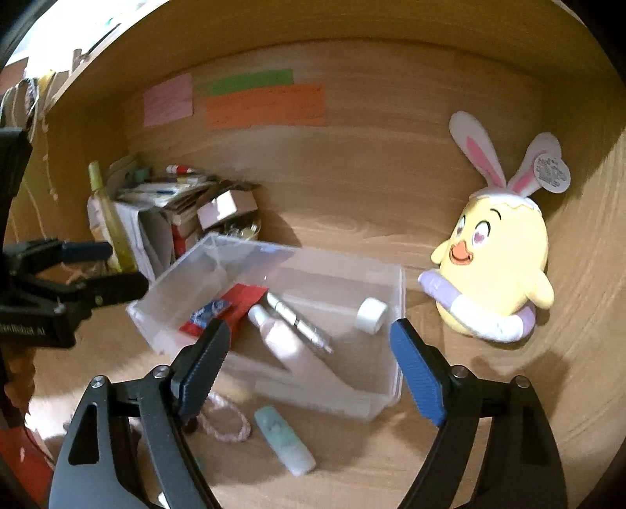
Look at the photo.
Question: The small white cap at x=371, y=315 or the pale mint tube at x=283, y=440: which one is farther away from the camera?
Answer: The small white cap.

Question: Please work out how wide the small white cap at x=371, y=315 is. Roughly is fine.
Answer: About 3 centimetres.

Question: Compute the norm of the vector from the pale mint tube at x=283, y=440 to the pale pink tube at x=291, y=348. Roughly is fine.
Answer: About 10 centimetres.

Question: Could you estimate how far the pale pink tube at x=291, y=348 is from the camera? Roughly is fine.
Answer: About 24 centimetres.

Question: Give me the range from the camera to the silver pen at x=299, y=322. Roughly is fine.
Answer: About 27 centimetres.

